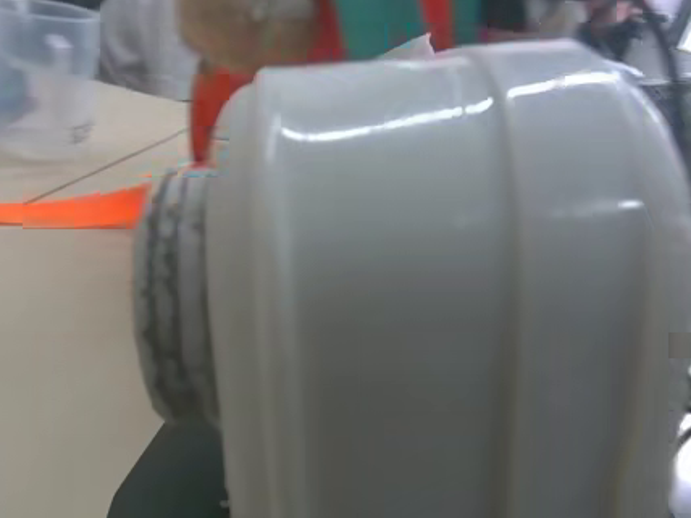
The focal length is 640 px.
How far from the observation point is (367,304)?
5.3 cm

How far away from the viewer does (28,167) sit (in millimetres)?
467

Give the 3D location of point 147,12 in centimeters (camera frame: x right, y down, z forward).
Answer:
(-27.4, -34.2, 88.2)

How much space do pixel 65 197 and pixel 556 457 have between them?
0.441 metres

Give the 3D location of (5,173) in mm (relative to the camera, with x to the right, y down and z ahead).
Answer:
(-247, -63, 446)

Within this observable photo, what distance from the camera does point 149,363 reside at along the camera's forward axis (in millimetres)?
57

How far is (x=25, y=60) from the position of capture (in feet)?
1.474

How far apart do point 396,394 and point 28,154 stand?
0.502 m

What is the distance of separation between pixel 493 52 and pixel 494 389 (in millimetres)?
33

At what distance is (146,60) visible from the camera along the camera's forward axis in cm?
88.2

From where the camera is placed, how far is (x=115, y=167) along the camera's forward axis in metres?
0.509

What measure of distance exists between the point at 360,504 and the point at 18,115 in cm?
49.5

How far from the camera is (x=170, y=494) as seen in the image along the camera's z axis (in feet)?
0.200

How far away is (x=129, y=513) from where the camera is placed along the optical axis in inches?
2.35

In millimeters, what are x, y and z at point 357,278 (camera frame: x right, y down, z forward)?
(1, 2, 53)

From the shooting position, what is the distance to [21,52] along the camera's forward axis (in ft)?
1.465
